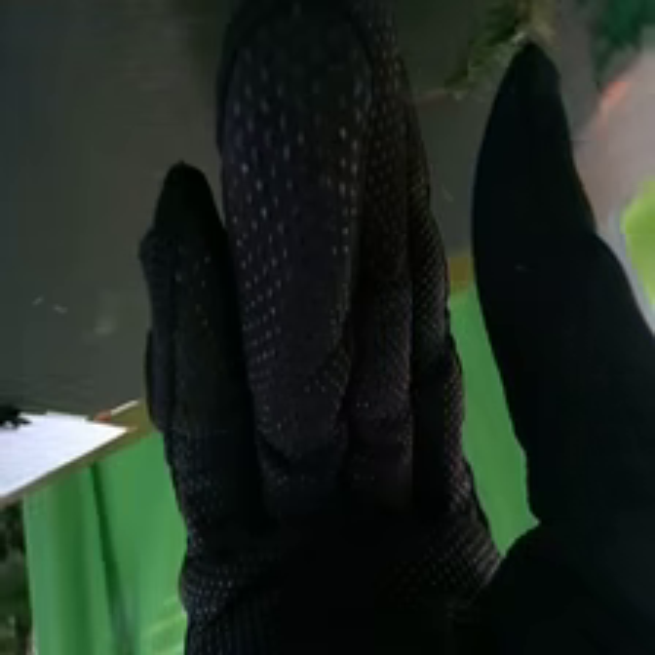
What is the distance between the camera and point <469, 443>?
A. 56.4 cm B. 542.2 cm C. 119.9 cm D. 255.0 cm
C
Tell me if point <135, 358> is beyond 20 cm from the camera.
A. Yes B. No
A
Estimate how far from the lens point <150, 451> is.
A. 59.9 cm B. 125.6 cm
B
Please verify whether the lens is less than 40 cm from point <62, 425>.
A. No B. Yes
B
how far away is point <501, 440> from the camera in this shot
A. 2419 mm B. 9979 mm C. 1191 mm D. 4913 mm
C
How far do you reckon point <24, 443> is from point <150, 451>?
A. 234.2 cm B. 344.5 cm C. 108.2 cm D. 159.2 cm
C
